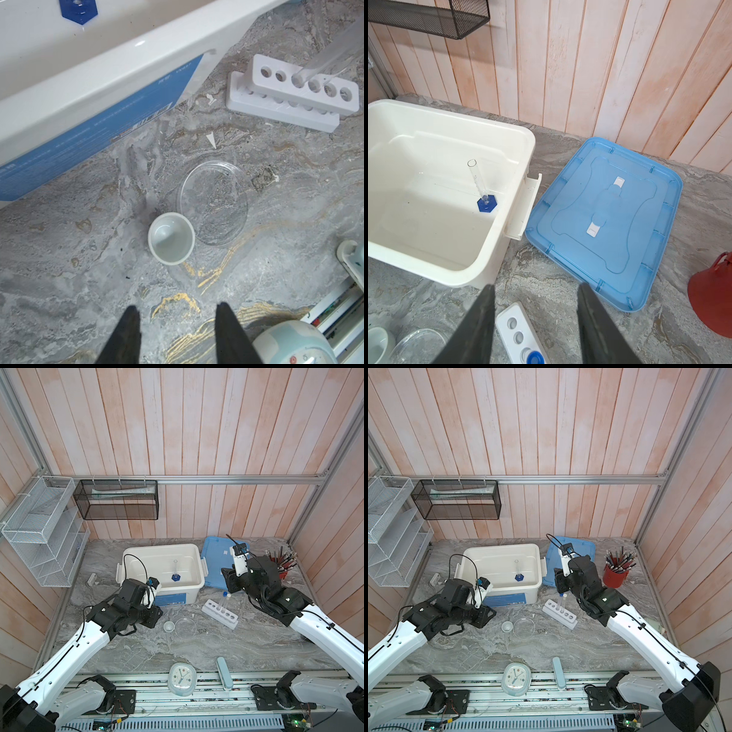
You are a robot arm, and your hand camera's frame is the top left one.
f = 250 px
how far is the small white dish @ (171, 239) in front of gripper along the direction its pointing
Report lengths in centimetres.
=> 14.5 cm
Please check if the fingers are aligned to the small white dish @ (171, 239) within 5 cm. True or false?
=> false
